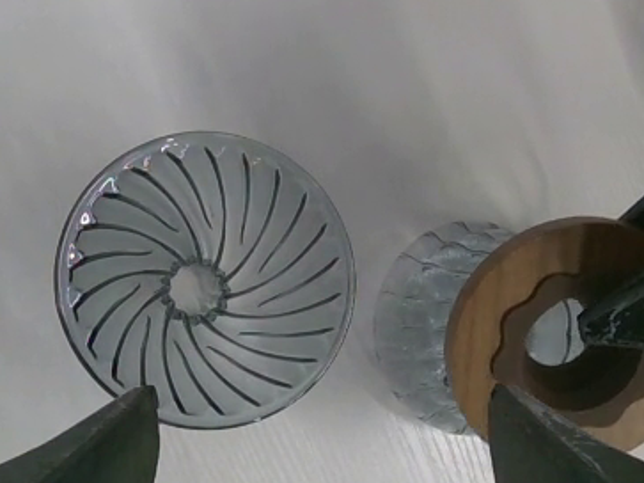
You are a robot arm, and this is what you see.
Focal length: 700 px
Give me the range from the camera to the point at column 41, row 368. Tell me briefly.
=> Maybe 308 mm.
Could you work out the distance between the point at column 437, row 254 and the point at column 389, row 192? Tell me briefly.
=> Roughly 42 mm in a straight line.
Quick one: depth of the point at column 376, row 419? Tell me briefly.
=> About 349 mm.
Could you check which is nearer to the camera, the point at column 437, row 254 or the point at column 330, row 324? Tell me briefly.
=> The point at column 330, row 324, by the look of it.
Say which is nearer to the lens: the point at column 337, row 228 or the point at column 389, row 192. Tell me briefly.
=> The point at column 337, row 228, by the look of it.
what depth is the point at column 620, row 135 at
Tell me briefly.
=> 415 mm or so.
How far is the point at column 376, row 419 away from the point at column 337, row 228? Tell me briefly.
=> roughly 126 mm
